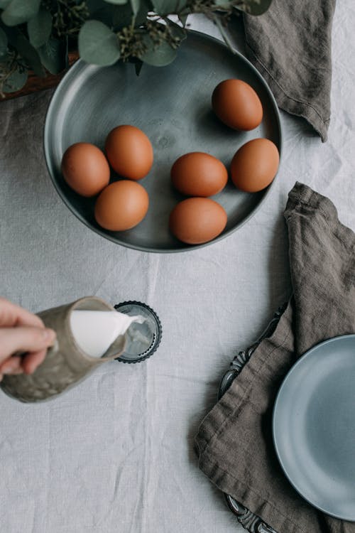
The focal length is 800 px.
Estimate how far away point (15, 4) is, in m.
0.685
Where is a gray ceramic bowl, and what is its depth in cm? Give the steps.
Position in the image: (163, 125)
Endpoints: (44, 148), (276, 110)
Span in pixels = sqrt((276 - 44)**2 + (148 - 110)**2) = 235 px
Actual span ~ 24.7 cm
Distance from the camera = focal length * actual span / span in pixels = 800 * 24.7 / 235 = 84.1 cm
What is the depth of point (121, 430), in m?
0.878
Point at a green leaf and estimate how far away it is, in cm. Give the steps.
Position in the image: (98, 44)
Endpoints: (84, 23), (112, 64)
Span in pixels = sqrt((112 - 84)**2 + (64 - 23)**2) = 50 px
Actual span ~ 4.3 cm
Distance from the camera = focal length * actual span / span in pixels = 800 * 4.3 / 50 = 68.8 cm
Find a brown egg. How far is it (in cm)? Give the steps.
Position in the image: (197, 220)
Endpoints: (169, 224), (226, 216)
Span in pixels = sqrt((226 - 169)**2 + (224 - 216)**2) = 58 px
Actual span ~ 5.7 cm
Distance from the camera = focal length * actual span / span in pixels = 800 * 5.7 / 58 = 78.6 cm
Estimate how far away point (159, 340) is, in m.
0.878
